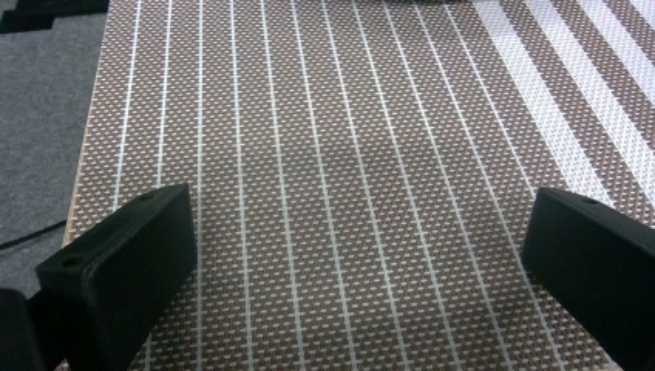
Question: Depth reading at the surface at column 586, row 217 in inches? Number only.
Answer: 2.7

Question: Depth reading at the surface at column 475, row 235 in inches? Number only.
Answer: 3.9

Question: Depth reading at the surface at column 286, row 320 in inches? Number only.
Answer: 3.5

Question: Depth reading at the surface at column 30, row 186 in inches? Number only.
Answer: 31.3

Question: Depth reading at the surface at column 614, row 243 in inches? Number only.
Answer: 2.4

Question: Depth reading at the surface at column 448, row 141 in inches? Number only.
Answer: 4.4

